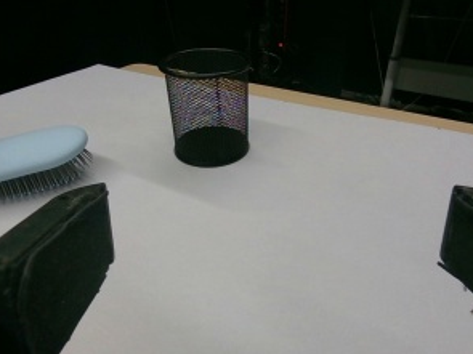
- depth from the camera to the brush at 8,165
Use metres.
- 0.299 metres.
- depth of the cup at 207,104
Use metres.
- 0.320 metres.
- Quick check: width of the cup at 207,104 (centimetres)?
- 7.5 centimetres.
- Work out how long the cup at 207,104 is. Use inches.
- 5.0 inches.
